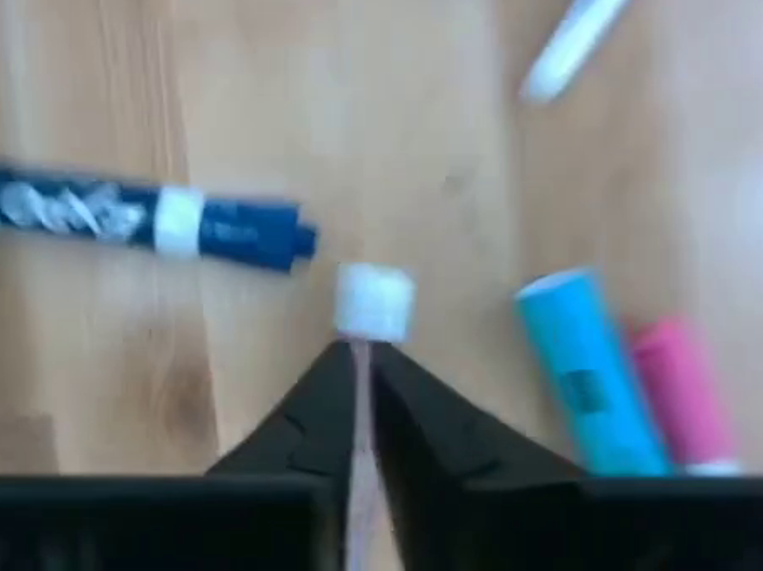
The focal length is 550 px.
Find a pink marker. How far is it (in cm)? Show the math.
Position in the image: (668, 351)
Opposite edges: (654, 413), (715, 392)
Size in pixels = sqrt((715 - 654)^2 + (413 - 392)^2) = 65 px
True size ≈ 1.8 cm
Distance = focal length * true size / size in pixels = 550 * 1.8 / 65 = 15.2 cm
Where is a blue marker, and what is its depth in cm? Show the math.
Position in the image: (567, 318)
Opposite edges: (560, 395), (631, 364)
Size in pixels = sqrt((631 - 560)^2 + (395 - 364)^2) = 77 px
True size ≈ 1.9 cm
Distance = focal length * true size / size in pixels = 550 * 1.9 / 77 = 13.6 cm
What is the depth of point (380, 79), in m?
0.149
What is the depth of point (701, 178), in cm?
15.1
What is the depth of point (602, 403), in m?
0.132
